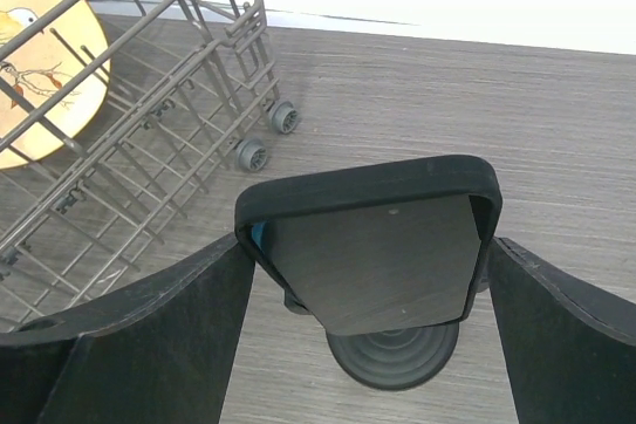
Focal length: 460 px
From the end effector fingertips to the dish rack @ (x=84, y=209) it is 410 mm.
